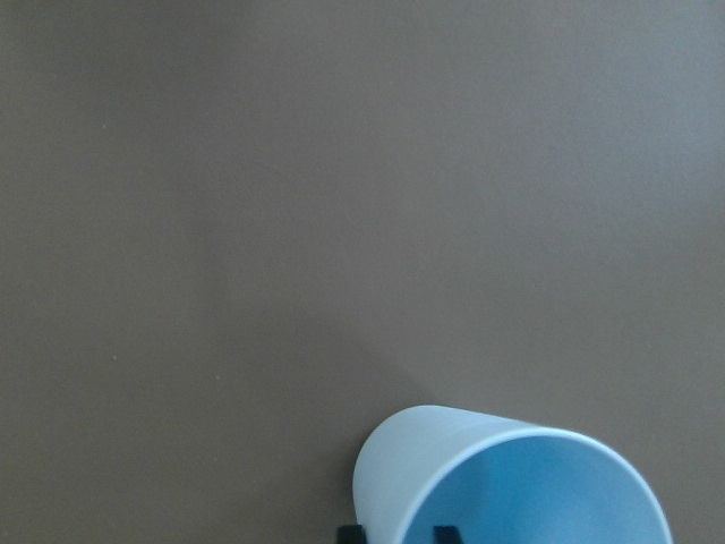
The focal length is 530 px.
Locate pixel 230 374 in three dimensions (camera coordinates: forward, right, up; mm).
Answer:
(191, -48, -36)

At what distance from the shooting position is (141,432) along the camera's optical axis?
0.184m

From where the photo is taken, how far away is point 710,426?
0.753ft

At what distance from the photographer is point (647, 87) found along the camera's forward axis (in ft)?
0.763

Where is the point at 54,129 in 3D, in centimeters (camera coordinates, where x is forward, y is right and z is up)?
(18.3, -10.7, 5.1)

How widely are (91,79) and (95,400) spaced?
0.113m

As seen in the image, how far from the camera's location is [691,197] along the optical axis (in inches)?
9.22

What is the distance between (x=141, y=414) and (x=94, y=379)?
20mm

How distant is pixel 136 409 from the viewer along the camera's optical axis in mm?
184

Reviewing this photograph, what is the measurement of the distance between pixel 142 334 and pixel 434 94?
14.4cm

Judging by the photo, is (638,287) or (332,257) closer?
(332,257)

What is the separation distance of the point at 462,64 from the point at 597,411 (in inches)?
6.07

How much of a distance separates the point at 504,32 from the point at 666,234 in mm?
112

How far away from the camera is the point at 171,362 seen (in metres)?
0.187

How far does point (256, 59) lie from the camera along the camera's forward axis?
199 mm

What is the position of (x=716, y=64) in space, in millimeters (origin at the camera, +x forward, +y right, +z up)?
(241, 163, 97)

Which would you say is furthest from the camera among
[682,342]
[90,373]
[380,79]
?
[682,342]

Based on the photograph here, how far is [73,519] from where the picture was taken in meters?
0.178

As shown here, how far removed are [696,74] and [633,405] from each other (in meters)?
0.152

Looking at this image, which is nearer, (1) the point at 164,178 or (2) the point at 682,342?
(1) the point at 164,178

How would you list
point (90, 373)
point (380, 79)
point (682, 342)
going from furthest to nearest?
point (682, 342) > point (380, 79) > point (90, 373)

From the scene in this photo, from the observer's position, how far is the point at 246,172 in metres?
0.196

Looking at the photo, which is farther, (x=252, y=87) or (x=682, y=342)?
(x=682, y=342)
